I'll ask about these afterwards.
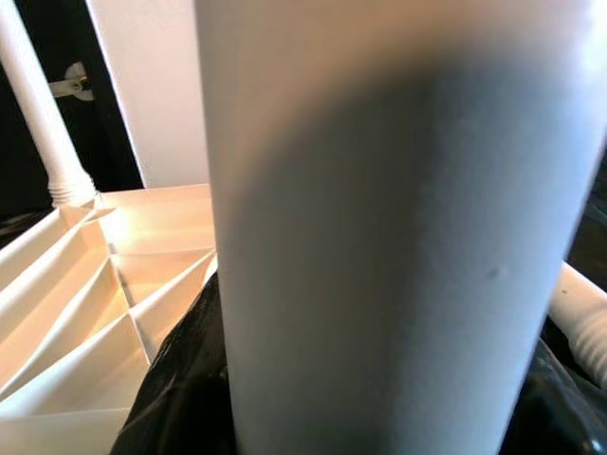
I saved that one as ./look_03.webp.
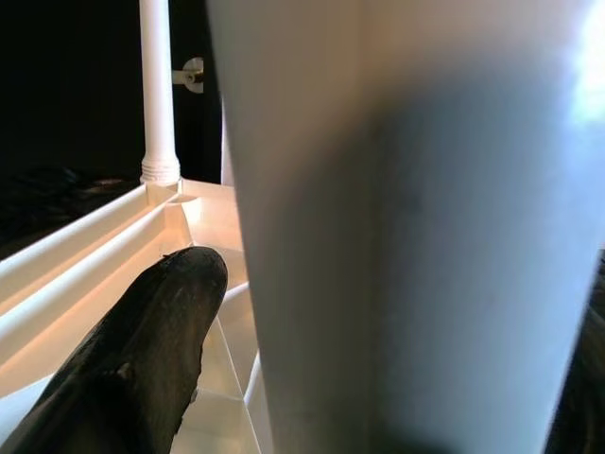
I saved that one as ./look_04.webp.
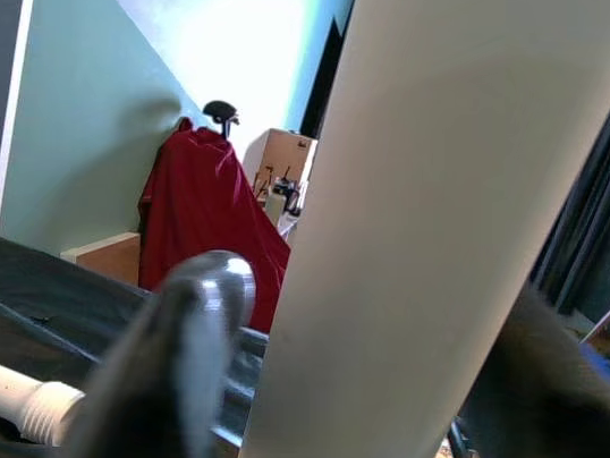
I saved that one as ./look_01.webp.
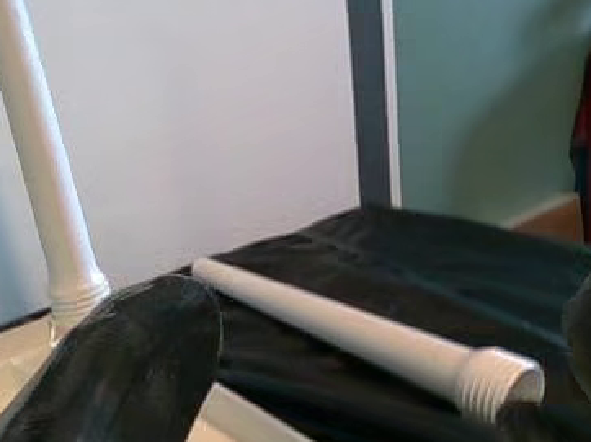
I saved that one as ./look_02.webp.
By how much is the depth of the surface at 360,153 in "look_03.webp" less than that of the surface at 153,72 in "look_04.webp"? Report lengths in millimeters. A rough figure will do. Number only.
384
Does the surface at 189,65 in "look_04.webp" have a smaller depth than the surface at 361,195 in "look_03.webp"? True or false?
False.
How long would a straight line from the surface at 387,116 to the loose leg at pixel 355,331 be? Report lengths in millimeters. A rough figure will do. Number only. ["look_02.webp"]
525
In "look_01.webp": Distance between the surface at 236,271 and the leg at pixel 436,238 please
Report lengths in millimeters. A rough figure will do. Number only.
43
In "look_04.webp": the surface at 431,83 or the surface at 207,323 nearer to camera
surface at 431,83
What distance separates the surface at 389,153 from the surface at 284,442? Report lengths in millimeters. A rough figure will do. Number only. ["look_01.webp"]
52
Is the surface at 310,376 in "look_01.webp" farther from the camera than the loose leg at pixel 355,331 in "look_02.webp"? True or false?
False.
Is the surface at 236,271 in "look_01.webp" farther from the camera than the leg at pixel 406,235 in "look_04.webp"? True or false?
True.
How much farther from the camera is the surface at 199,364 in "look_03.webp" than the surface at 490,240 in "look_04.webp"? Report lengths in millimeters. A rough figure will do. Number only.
21
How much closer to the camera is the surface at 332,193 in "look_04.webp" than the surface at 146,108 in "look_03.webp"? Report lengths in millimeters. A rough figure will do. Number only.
516
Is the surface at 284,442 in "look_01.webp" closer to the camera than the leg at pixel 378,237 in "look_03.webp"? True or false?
False.
